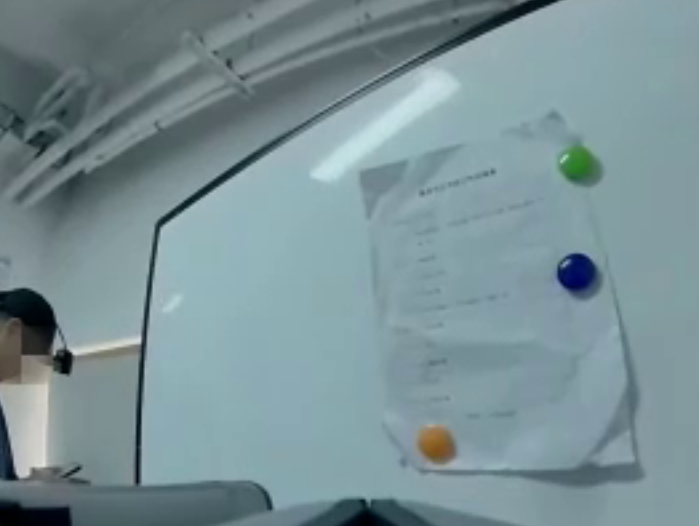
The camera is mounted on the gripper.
**Question:** camera to the sheet distance pls
**Answer:** 32.6 cm

**Question:** need width of the sheet
**Answer:** 21.4 cm

